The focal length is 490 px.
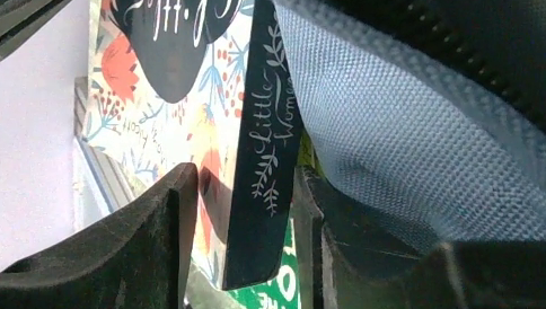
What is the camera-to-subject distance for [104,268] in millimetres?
71

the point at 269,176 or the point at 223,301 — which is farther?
the point at 223,301

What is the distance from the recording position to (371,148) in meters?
0.11

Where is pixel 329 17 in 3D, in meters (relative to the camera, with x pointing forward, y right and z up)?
(0.084, 0.010, 0.024)

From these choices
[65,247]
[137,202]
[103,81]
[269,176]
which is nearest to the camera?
[65,247]

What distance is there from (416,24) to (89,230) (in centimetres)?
7.2

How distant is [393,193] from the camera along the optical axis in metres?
0.11

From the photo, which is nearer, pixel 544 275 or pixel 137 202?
pixel 544 275

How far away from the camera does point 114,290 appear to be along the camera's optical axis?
0.07 m

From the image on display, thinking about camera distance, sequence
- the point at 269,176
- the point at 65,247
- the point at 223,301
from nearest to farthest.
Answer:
the point at 65,247, the point at 269,176, the point at 223,301

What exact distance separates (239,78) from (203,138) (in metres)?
0.03

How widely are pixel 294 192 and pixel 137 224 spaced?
4.8 cm

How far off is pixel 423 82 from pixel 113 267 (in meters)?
0.06

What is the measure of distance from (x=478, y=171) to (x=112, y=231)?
69 millimetres

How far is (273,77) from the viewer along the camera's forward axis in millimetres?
128

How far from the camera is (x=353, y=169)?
11.6cm

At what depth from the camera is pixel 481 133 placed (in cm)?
8.8

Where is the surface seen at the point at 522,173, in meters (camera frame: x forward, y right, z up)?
(0.087, 0.044, -0.003)

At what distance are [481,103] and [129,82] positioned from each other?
15.4cm

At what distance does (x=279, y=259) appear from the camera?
0.15 meters

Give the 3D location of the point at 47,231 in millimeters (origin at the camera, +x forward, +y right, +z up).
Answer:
(634, -291, -99)

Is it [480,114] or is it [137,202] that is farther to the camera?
[137,202]

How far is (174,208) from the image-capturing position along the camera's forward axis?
0.370ft
